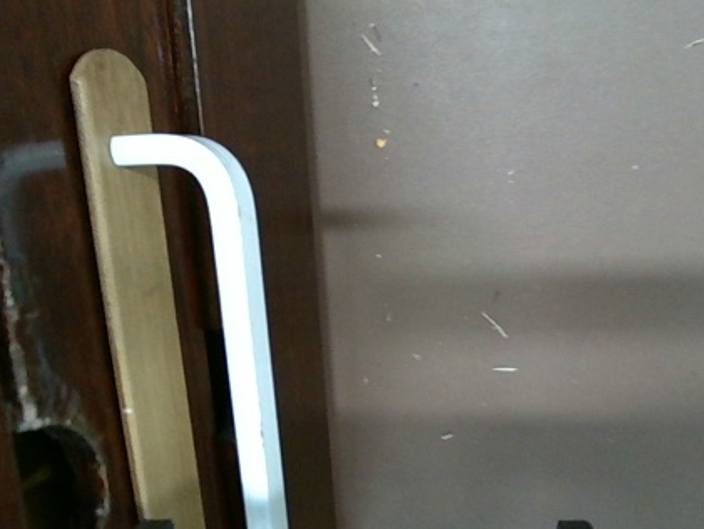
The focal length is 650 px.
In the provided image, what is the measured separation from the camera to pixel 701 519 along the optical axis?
0.984 feet

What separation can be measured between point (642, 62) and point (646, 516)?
21.7 centimetres

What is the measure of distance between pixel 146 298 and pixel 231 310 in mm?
26

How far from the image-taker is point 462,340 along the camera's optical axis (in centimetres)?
31.3

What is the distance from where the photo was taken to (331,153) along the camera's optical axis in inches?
12.26

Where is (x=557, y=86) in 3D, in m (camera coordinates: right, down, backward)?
(0.091, -0.078, -0.281)

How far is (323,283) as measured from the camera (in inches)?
12.75

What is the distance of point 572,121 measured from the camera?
0.926 ft

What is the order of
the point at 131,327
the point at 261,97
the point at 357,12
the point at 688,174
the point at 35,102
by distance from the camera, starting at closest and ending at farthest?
the point at 35,102, the point at 131,327, the point at 261,97, the point at 688,174, the point at 357,12

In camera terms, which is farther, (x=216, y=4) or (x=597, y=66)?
(x=597, y=66)

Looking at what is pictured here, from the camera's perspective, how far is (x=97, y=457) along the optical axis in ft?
0.52

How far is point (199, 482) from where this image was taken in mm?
195

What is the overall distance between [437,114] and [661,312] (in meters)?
0.14

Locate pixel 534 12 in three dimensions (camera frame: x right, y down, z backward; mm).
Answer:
(79, -109, -278)

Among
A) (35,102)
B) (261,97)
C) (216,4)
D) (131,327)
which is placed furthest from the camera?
(261,97)

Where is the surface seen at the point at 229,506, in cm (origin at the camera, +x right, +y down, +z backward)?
(-3.9, 7.9, -21.1)

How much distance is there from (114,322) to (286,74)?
6.14 inches

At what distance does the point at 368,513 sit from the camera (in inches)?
13.55

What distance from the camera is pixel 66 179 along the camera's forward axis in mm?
150

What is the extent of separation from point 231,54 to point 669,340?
22.5 cm

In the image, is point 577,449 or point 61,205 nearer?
point 61,205
